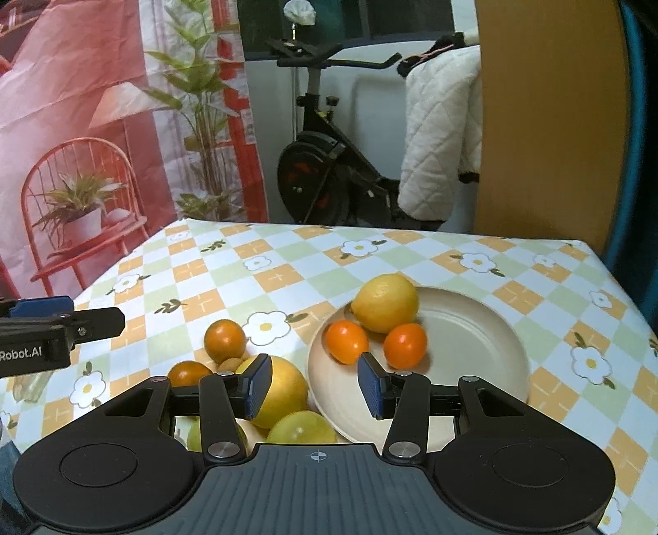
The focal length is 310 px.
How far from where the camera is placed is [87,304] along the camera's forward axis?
0.411m

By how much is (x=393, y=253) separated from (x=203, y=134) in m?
0.864

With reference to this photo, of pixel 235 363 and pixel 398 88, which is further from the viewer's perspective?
pixel 398 88

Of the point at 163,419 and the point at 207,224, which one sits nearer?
the point at 163,419

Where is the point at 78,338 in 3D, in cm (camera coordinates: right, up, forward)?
(-13.9, -2.9, 13.7)

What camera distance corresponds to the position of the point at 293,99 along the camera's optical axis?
144.0cm

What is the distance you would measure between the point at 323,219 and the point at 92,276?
3.292 feet

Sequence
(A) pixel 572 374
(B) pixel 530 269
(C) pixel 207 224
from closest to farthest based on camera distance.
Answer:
(A) pixel 572 374
(B) pixel 530 269
(C) pixel 207 224

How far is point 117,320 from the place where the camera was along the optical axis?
16.6 cm

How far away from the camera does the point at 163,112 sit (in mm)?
798

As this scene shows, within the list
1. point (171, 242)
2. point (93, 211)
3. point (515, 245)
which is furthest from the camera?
point (93, 211)

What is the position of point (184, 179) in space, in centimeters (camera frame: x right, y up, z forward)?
(-46.1, 38.0, 95.7)

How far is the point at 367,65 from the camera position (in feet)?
3.419

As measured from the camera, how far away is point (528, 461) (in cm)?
4.3

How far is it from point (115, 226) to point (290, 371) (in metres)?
0.927

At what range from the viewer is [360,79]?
1179 mm

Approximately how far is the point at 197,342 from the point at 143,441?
28.8 cm

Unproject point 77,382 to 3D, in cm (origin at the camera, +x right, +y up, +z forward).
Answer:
(-28.8, -11.3, 27.4)

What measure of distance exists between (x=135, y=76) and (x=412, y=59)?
90.3 centimetres

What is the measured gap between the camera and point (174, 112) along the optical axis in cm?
82.4

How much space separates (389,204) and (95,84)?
1.084 meters

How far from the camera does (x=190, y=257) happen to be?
0.494m

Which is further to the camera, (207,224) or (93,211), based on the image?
(93,211)
